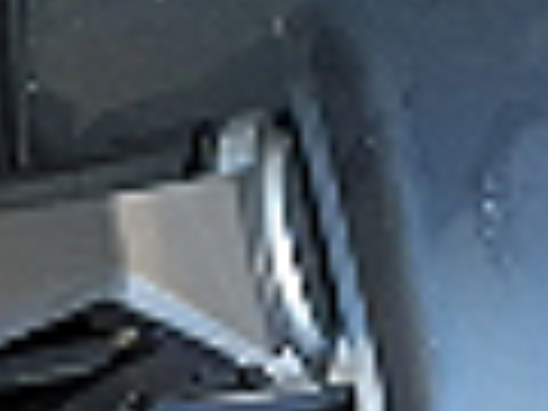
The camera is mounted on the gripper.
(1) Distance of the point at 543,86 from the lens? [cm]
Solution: 38 cm
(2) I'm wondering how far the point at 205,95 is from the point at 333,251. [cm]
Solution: 14 cm
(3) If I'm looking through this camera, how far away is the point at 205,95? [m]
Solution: 0.45 m
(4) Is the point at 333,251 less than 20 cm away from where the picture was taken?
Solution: No
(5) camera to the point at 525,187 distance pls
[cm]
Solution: 38 cm
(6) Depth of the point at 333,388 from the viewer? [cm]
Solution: 40 cm
